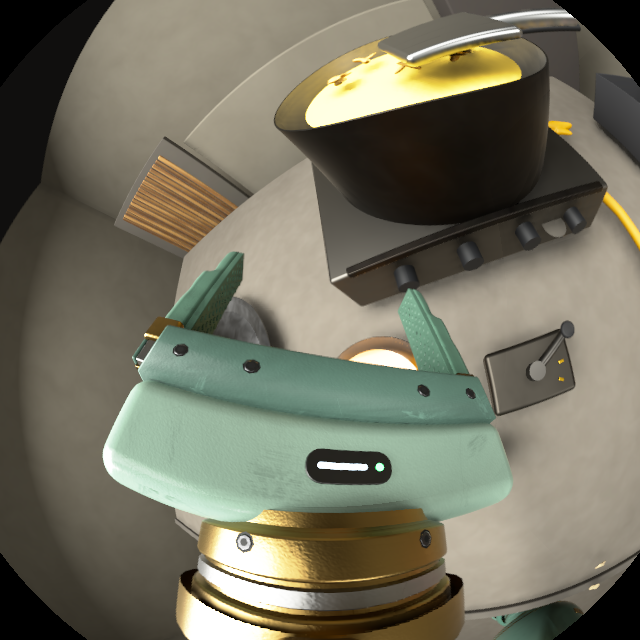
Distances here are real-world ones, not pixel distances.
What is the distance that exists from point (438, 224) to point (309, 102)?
386 mm

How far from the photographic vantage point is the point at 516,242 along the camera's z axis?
0.973 ft

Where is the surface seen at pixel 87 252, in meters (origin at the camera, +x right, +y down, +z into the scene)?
(-2.181, -0.633, 1.408)

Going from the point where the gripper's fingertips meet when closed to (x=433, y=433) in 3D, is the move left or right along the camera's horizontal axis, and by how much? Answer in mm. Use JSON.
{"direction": "right", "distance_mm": 26}

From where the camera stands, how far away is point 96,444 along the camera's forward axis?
1.11m

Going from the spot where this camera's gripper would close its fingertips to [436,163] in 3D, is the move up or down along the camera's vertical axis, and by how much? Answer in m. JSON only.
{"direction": "up", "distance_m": 0.142}

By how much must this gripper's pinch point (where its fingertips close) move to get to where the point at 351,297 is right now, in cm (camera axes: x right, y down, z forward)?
(5.5, -1.8, 29.1)

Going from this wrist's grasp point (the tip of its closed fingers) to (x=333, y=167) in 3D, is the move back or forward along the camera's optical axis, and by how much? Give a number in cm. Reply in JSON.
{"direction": "forward", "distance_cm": 12.5}

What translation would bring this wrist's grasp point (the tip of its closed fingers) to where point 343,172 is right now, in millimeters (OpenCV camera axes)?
(27, -173, 124)

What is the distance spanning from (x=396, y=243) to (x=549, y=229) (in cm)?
27.6

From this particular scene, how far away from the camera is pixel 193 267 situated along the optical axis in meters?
1.16

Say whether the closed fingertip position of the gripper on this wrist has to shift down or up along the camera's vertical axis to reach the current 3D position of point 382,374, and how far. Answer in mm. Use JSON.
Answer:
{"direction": "down", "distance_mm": 40}

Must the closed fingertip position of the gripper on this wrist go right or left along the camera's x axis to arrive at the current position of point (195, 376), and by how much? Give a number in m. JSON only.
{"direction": "left", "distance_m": 0.035}

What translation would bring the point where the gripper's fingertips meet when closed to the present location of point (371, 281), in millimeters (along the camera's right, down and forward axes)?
(83, -41, 243)

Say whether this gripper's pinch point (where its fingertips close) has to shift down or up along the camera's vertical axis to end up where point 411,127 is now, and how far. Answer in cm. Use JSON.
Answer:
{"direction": "up", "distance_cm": 15.4}

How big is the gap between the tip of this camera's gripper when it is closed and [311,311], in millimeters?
454

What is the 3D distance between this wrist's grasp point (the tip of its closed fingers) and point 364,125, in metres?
0.17

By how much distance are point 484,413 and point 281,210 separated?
90.0 centimetres

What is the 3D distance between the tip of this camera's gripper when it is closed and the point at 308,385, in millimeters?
101

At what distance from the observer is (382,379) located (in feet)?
0.22
